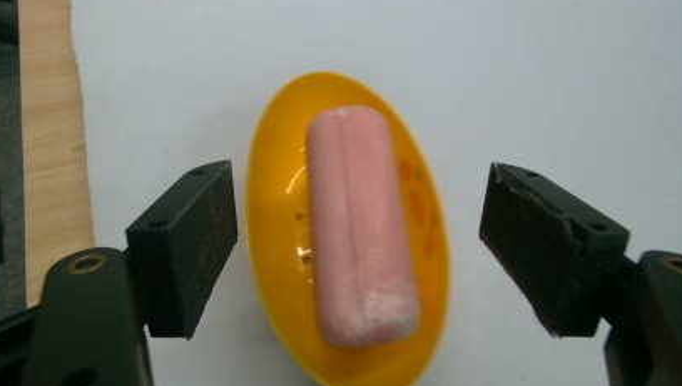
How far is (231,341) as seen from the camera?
15.9 cm

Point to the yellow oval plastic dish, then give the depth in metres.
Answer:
(269,201), 0.147 metres

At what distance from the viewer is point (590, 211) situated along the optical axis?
0.079 m

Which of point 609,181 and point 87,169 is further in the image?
point 609,181

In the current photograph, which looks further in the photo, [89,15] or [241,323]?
[89,15]

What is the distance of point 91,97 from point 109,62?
27 mm

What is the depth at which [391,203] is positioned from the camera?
0.130 m

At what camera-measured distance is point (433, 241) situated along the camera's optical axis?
0.451ft

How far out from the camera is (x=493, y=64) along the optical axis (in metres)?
0.247

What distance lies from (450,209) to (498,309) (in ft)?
0.181

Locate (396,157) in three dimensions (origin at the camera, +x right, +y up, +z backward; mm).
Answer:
(23, 15, -152)

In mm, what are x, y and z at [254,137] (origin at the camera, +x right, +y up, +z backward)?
(-33, 21, -138)

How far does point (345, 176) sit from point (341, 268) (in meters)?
0.033

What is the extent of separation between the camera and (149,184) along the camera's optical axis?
0.610 ft

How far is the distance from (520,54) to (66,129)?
0.295 m

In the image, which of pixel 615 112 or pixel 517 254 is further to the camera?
pixel 615 112

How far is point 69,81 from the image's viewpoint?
220 millimetres

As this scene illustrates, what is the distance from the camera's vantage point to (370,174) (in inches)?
5.22
